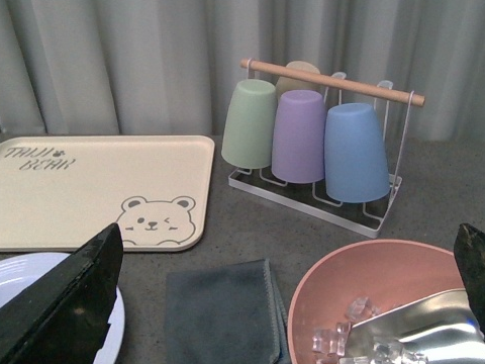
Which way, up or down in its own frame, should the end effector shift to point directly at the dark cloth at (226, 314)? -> down
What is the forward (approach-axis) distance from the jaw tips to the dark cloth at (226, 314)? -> 19.2 centimetres
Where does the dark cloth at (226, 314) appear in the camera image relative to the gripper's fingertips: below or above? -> below
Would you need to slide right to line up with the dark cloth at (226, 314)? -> no
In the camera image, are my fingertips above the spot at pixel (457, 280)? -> yes
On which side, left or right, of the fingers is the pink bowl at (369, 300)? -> right
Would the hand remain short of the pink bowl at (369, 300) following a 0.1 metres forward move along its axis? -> yes
